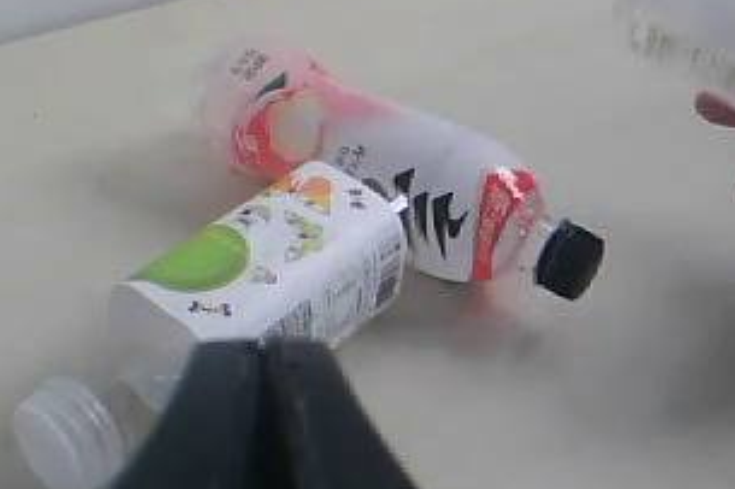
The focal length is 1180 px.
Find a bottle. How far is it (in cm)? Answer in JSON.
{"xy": [278, 109], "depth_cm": 54.9}
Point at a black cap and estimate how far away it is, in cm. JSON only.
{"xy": [572, 254], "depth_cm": 49.9}
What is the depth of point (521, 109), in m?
0.651
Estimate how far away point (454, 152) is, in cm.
51.2
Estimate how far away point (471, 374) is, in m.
0.492
